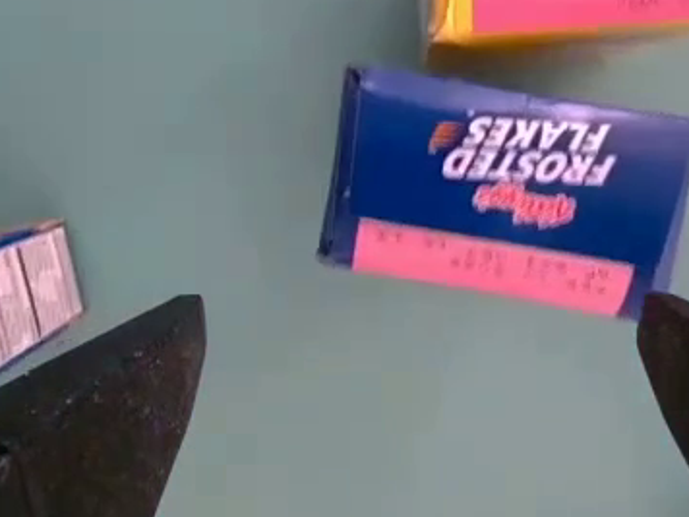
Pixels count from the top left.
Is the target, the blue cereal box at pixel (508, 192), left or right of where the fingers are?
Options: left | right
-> right
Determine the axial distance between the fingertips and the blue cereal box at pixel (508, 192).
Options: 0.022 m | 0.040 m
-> 0.022 m
